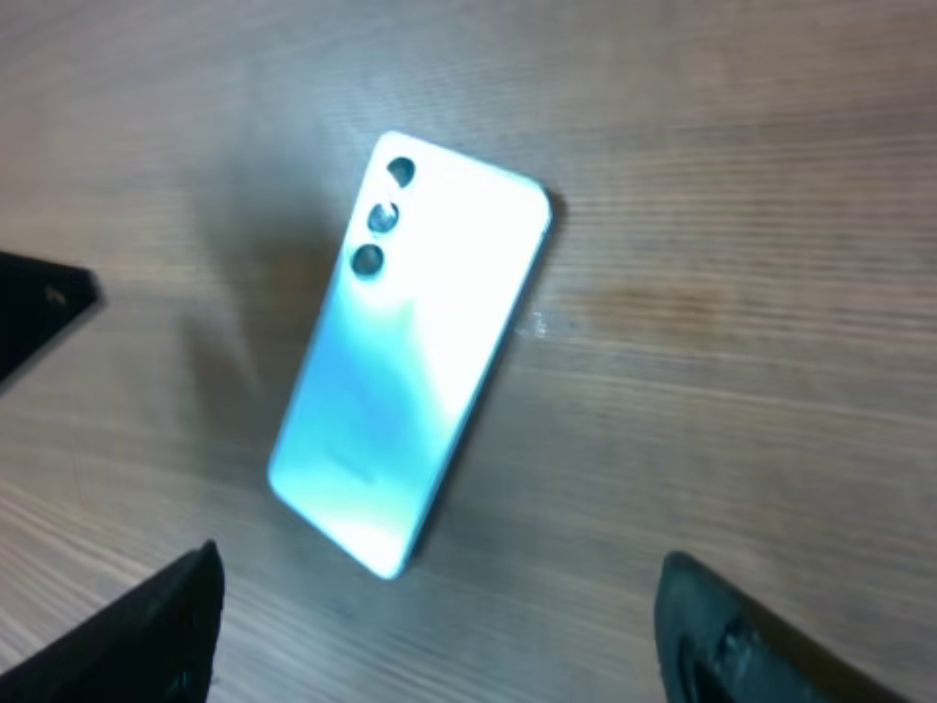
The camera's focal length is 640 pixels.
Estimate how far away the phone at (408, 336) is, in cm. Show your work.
Real size ~ 14.6 cm
Edge pixels: (335, 541), (472, 159)
Apparent size = sqrt((472 - 335)**2 + (541 - 159)**2) = 406 px
Depth = focal length * real size / apparent size = 640 * 14.6 / 406 = 23.0 cm
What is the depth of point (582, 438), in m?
0.20
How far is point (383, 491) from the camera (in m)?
0.23
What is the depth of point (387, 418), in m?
0.23
